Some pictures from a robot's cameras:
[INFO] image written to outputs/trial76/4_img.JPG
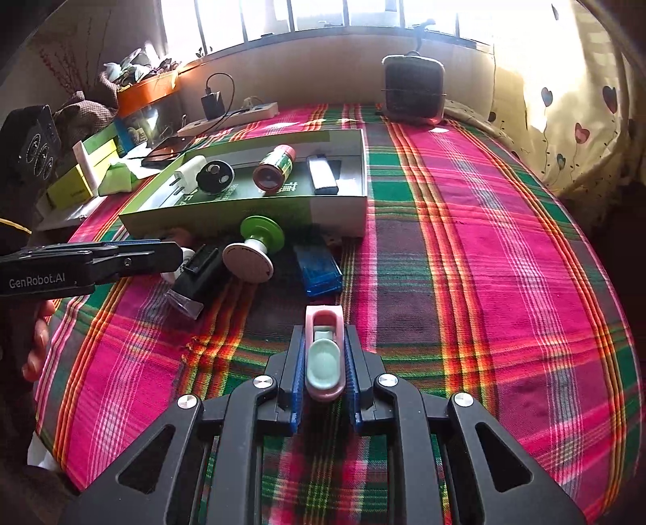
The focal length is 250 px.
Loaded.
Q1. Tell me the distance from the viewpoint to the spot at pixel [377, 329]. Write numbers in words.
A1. thirteen centimetres

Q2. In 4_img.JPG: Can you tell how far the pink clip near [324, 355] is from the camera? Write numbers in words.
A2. ten centimetres

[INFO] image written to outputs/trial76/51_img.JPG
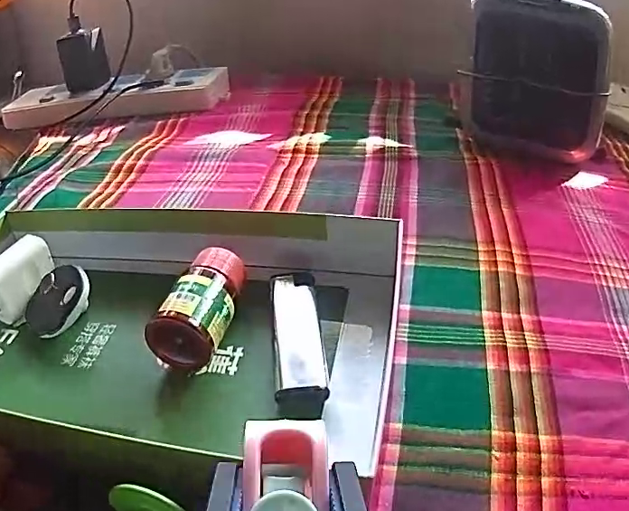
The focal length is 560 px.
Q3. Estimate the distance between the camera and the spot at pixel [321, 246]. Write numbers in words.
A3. twenty-nine centimetres

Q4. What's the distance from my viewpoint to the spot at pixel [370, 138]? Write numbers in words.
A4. forty-five centimetres

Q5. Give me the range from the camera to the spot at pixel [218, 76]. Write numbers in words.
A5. fifty-five centimetres

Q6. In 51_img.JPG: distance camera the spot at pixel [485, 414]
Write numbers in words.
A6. twenty-two centimetres

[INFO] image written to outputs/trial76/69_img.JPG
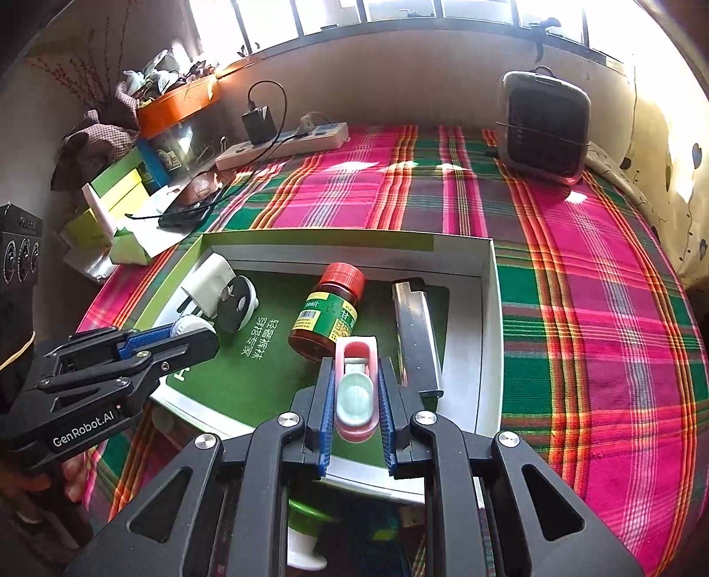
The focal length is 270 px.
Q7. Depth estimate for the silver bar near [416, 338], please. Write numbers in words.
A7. fifteen centimetres

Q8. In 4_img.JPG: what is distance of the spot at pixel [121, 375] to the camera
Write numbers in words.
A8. twelve centimetres

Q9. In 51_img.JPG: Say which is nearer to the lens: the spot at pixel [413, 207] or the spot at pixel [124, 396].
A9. the spot at pixel [124, 396]

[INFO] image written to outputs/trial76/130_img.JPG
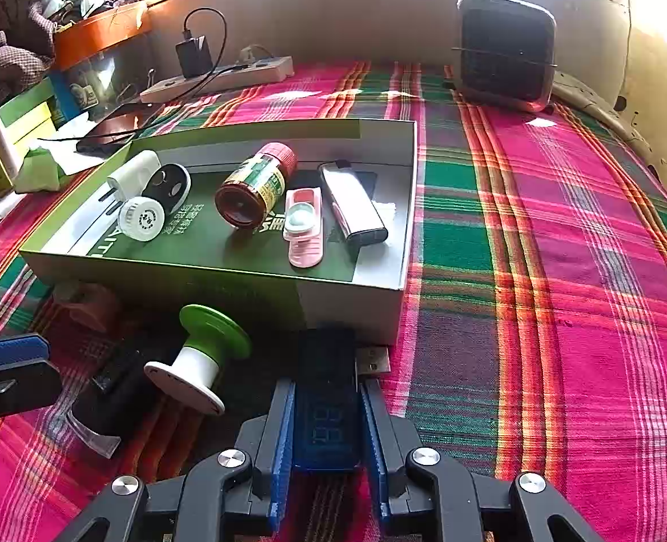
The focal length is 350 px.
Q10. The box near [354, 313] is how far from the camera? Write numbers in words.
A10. thirteen centimetres

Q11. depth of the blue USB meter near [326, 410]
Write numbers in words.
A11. eleven centimetres

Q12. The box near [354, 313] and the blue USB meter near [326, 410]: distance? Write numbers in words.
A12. four centimetres

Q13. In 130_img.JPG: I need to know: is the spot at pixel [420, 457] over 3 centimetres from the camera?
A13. yes

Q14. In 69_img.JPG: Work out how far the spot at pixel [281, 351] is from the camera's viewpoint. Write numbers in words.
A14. seventeen centimetres

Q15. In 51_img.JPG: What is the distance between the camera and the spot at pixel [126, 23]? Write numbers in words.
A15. sixty-six centimetres

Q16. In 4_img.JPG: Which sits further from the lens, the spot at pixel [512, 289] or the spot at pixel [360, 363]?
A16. the spot at pixel [512, 289]

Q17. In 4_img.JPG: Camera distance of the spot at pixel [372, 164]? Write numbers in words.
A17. twenty-six centimetres

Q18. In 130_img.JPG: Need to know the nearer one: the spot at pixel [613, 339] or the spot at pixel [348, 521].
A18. the spot at pixel [348, 521]

